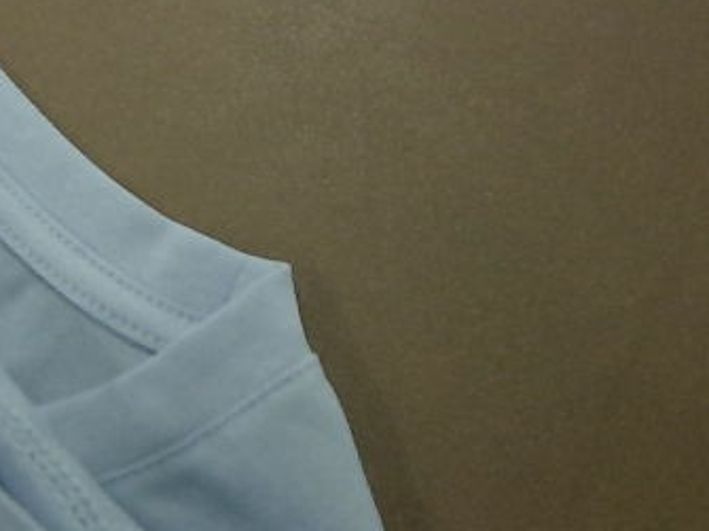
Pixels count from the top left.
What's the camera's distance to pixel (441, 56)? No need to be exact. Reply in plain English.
From the viewpoint of this photo, pixel (441, 56) is 0.21 m away.
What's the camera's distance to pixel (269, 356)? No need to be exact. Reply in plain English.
From the viewpoint of this photo, pixel (269, 356) is 0.18 m away.
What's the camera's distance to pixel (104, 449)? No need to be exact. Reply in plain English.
From the viewpoint of this photo, pixel (104, 449) is 0.18 m away.
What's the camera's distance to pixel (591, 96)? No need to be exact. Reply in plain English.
From the viewpoint of this photo, pixel (591, 96) is 0.20 m away.
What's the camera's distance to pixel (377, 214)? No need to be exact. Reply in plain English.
From the viewpoint of this photo, pixel (377, 214) is 0.20 m away.
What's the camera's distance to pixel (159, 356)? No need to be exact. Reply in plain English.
From the viewpoint of this photo, pixel (159, 356) is 0.18 m away.
